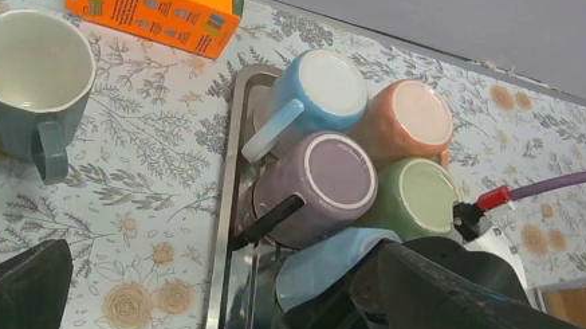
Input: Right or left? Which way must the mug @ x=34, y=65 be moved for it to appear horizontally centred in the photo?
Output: Right.
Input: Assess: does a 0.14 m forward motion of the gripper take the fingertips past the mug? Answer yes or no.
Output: No.
